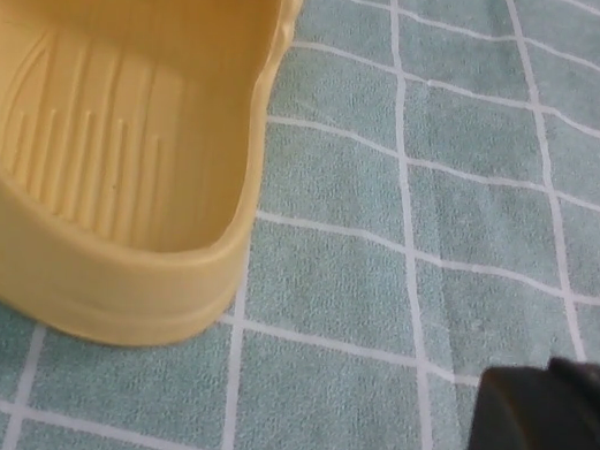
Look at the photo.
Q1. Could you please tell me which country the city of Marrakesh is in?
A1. Marrakesh is in Morocco.

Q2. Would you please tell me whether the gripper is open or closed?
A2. It's not clear from this view.

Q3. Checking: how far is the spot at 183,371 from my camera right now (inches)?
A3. 9.6 inches.

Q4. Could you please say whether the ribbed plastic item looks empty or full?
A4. The visible part looks empty.

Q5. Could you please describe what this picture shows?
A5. A yellow plastic object with raised ribs inside rests on a green cloth with a white grid pattern, and part of something dark is visible in the bottom right corner.

